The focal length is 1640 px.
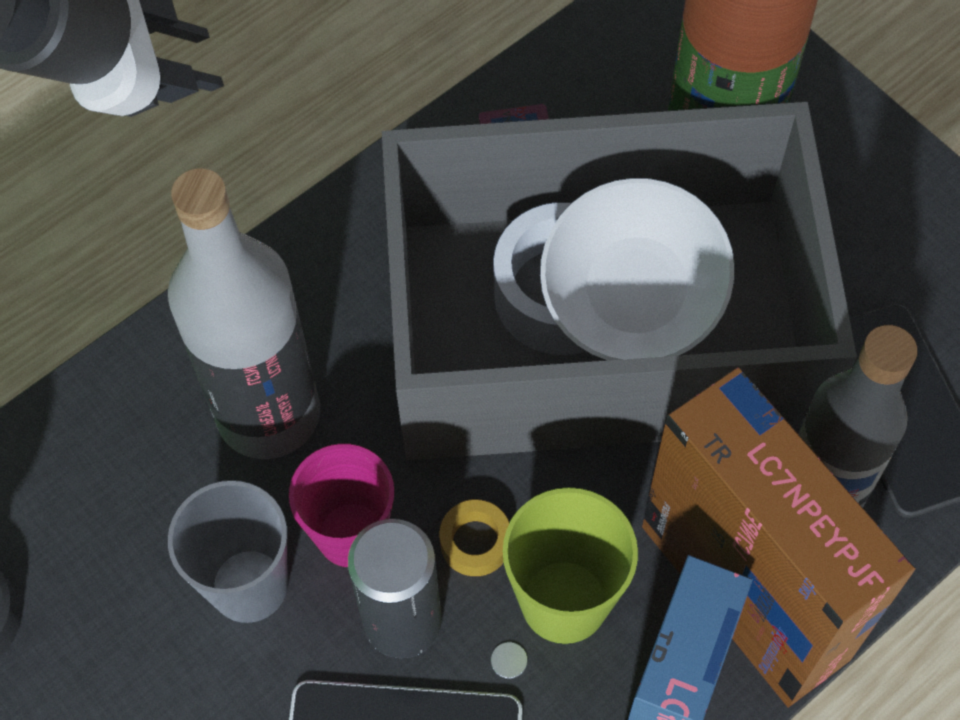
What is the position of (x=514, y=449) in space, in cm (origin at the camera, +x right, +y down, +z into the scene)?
(2.5, 6.4, 116.4)

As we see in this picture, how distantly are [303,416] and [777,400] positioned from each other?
327mm

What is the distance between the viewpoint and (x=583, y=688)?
1095 mm

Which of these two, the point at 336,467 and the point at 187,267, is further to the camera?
the point at 336,467

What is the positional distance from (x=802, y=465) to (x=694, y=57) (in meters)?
0.331

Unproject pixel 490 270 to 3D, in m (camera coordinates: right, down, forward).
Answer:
(0.008, -0.067, 1.230)

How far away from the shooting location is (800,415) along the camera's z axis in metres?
1.147

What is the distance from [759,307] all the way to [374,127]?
2.972ft

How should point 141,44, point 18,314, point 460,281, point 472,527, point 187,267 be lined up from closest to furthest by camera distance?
1. point 141,44
2. point 187,267
3. point 472,527
4. point 460,281
5. point 18,314

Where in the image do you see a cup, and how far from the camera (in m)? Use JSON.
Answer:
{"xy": [569, 562], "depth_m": 1.128}

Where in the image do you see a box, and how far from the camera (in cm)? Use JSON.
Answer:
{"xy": [772, 533], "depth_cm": 93.5}

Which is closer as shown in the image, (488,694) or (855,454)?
(855,454)

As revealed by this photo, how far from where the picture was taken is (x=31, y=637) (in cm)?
111.4

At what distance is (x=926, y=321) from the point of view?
1.211m

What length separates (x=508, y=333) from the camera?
120.7cm

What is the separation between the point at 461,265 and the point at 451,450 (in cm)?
15.5

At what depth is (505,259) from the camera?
117.9 centimetres

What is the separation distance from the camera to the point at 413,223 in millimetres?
1243

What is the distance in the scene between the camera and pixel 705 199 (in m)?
1.243
